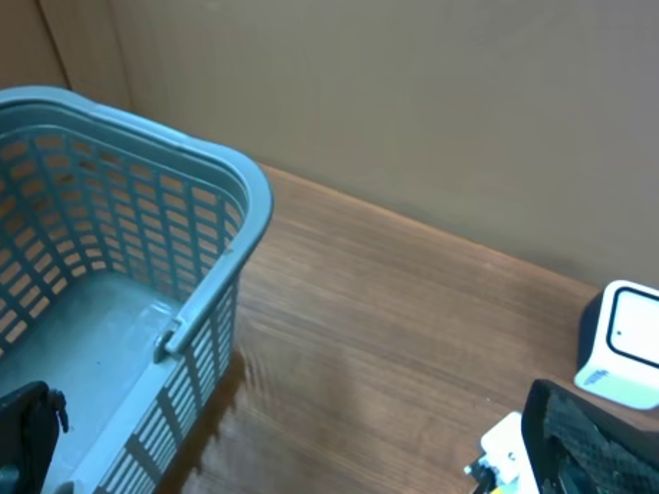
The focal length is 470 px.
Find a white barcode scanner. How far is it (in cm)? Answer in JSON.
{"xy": [633, 318], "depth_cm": 53.6}
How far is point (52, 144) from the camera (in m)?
0.455
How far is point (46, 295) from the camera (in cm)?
55.1
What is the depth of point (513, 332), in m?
0.610
